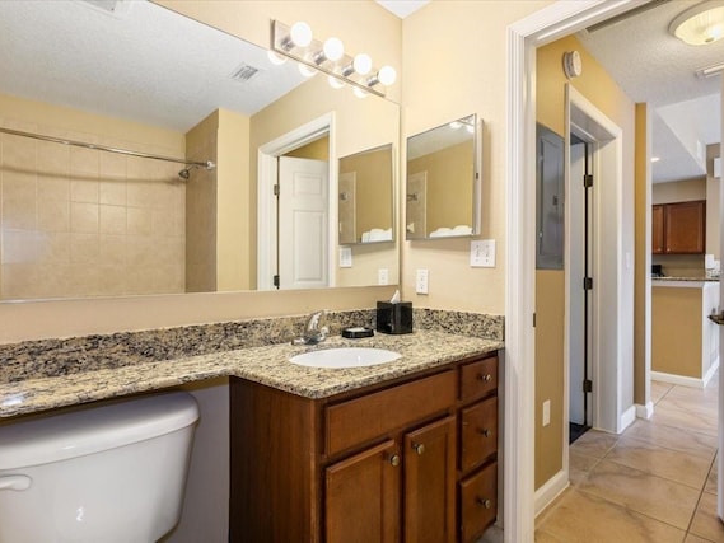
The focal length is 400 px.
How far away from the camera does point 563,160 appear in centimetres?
213

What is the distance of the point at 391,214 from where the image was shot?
2049 millimetres

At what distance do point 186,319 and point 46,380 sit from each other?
41 centimetres

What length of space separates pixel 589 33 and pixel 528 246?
1428mm

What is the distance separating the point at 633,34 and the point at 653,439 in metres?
2.51

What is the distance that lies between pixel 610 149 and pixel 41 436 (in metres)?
3.27

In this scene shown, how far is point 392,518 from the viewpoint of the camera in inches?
46.3

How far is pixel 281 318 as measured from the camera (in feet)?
5.20

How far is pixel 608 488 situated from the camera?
6.92ft

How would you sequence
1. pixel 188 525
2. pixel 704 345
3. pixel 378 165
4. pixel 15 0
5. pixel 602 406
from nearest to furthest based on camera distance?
1. pixel 15 0
2. pixel 188 525
3. pixel 378 165
4. pixel 602 406
5. pixel 704 345

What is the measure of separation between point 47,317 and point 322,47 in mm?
1426

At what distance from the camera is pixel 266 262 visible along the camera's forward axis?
161cm

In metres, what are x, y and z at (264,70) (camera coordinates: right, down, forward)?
(-0.39, -0.79, 1.59)

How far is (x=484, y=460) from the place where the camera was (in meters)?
1.56

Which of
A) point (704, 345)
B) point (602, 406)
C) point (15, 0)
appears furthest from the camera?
point (704, 345)

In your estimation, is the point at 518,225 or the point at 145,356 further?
the point at 518,225

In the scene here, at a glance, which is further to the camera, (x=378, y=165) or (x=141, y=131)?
(x=378, y=165)

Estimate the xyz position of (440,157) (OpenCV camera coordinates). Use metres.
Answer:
(0.36, -0.52, 1.83)

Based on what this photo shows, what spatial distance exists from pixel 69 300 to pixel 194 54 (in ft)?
3.02

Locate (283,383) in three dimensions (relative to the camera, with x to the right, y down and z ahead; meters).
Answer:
(-0.20, 0.29, 1.04)

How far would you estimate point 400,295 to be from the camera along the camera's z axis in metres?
2.06

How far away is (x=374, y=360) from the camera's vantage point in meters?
1.49

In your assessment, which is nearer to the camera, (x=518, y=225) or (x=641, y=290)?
(x=518, y=225)
